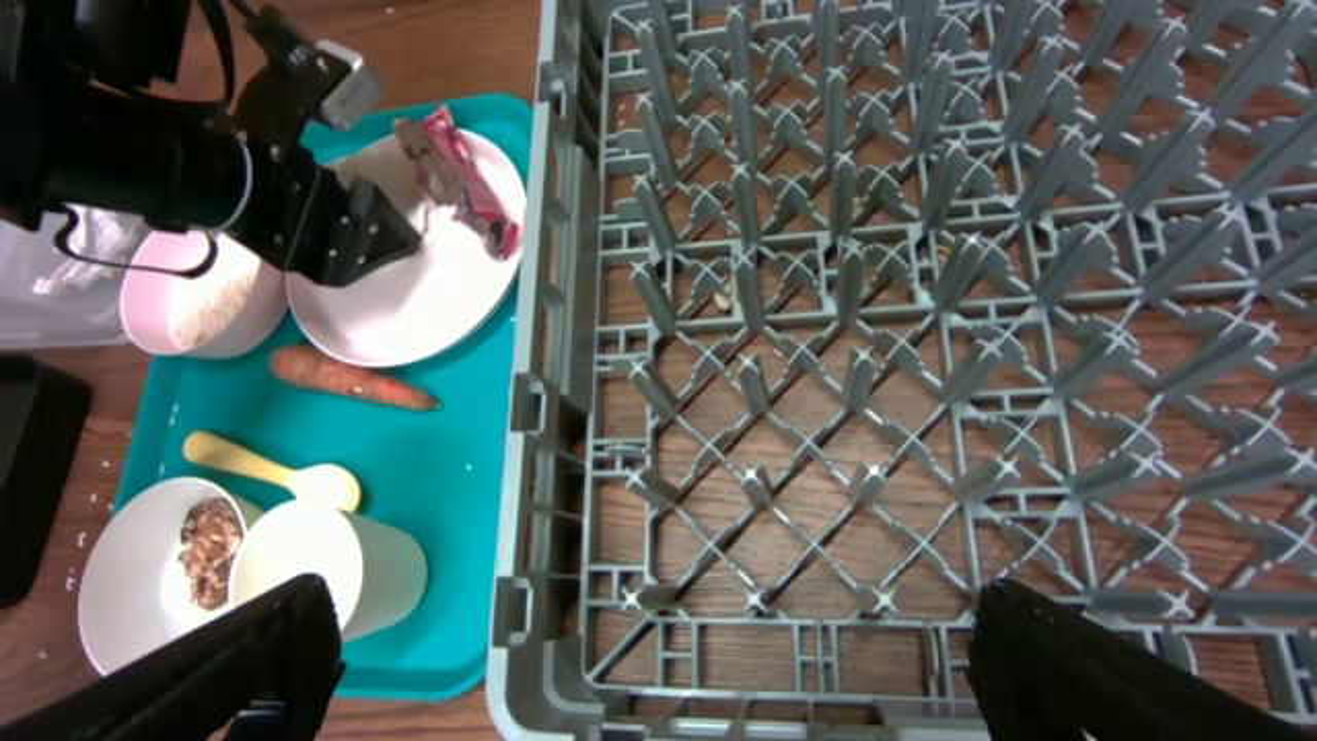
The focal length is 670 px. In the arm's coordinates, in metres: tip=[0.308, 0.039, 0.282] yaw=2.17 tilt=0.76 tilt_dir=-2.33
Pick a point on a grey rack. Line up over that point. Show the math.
Grey rack: pixel (916, 367)
Spot straight below the gripper: (758, 591)
Gap right in the image ≈ 0.091 m
Gap up in the image ≈ 0.117 m
Image right, in the arm's axes = (cos(yaw), sin(yaw)) = (cos(2.17), sin(2.17)) = (-0.564, 0.826)
Image up, in the arm's axes = (-sin(yaw), cos(yaw)) = (-0.826, -0.564)
Move = gap right × image right + gap up × image up = 0.091 × (-0.564, 0.826) + 0.117 × (-0.826, -0.564) = (-0.148, 0.009) m
Target = tip + move = (0.308, 0.039) + (-0.148, 0.009) = (0.160, 0.048) m
Length of the move = √((-0.148)² + 0.009²) = 0.148 m
Lined up before moving (within 0.02 m)? 0.148 ≥ 0.02, so no
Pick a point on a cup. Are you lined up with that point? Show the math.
Cup: pixel (309, 538)
Spot straight below the gripper: (758, 591)
Gap right in the image ≈ -0.225 m
Gap up in the image ≈ 0.024 m
Image right, in the arm's axes = (cos(yaw), sin(yaw)) = (cos(2.17), sin(2.17)) = (-0.564, 0.826)
Image up, in the arm's axes = (-sin(yaw), cos(yaw)) = (-0.826, -0.564)
Move = gap right × image right + gap up × image up = -0.225 × (-0.564, 0.826) + 0.024 × (-0.826, -0.564) = (0.107, -0.199) m
Target = tip + move = (0.308, 0.039) + (0.107, -0.199) = (0.415, -0.160) m
Length of the move = √(0.107² + (-0.199)²) = 0.226 m
Lined up (within 0.02 m)? 0.226 ≥ 0.02, so no
